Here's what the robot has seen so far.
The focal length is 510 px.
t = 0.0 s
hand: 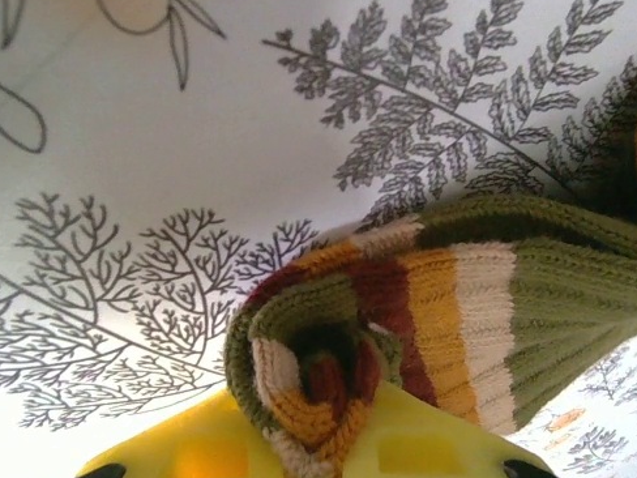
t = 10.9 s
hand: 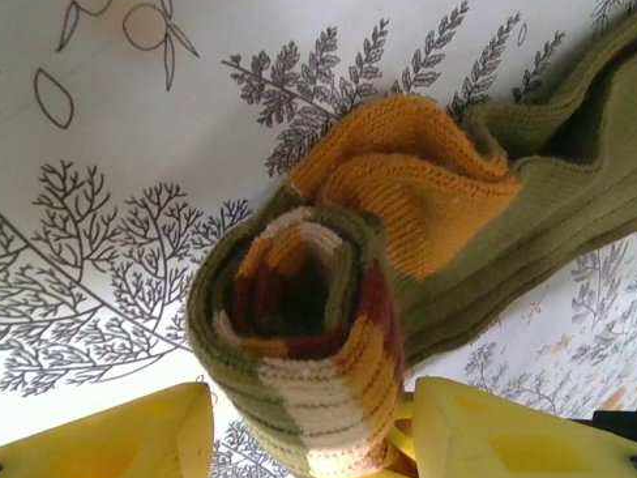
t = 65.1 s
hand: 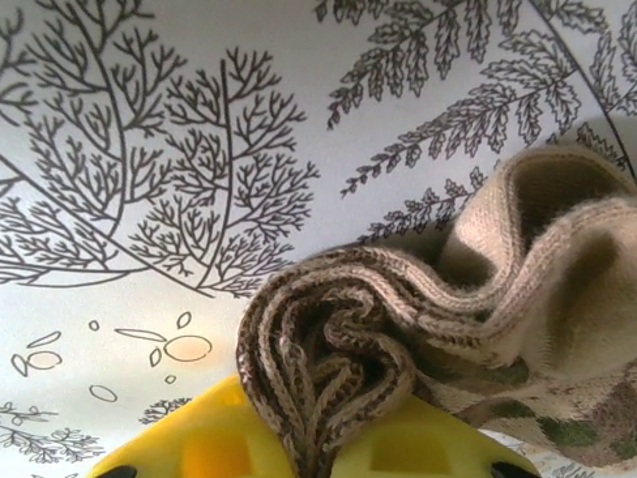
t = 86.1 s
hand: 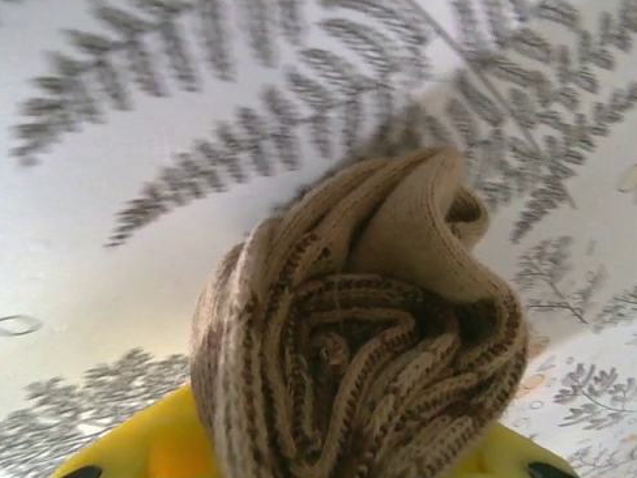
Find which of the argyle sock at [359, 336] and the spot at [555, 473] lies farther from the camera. the argyle sock at [359, 336]
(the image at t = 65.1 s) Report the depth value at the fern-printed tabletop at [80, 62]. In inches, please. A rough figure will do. 2 inches
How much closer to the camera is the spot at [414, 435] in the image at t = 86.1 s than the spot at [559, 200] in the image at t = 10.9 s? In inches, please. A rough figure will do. 3 inches
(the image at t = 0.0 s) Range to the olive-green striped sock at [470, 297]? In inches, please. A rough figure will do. 4 inches
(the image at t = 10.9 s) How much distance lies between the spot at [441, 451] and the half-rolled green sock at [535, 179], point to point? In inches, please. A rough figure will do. 3 inches
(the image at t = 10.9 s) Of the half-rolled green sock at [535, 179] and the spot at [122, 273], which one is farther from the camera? the half-rolled green sock at [535, 179]
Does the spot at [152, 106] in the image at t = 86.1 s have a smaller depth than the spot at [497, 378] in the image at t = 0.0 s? yes
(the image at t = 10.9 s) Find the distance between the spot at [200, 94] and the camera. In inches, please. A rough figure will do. 3 inches
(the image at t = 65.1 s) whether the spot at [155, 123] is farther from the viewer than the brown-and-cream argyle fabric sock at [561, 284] no
